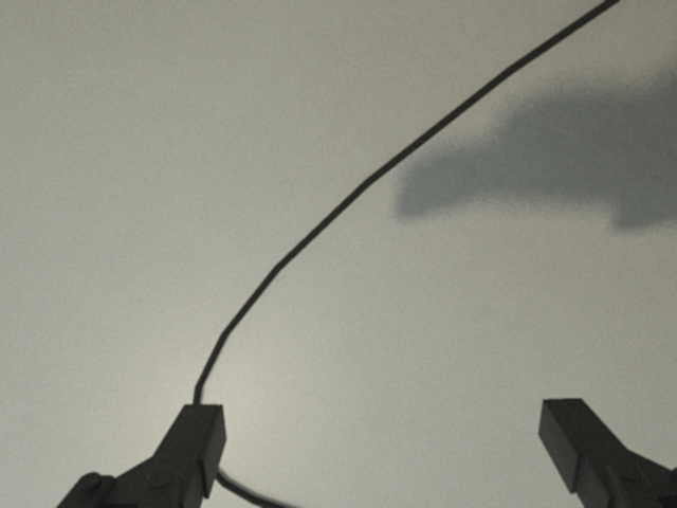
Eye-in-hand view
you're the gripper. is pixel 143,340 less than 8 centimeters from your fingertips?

No.

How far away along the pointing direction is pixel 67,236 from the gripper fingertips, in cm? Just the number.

13.5

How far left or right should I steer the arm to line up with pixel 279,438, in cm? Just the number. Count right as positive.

-4.1

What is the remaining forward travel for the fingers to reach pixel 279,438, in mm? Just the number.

96

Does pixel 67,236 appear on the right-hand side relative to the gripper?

No.

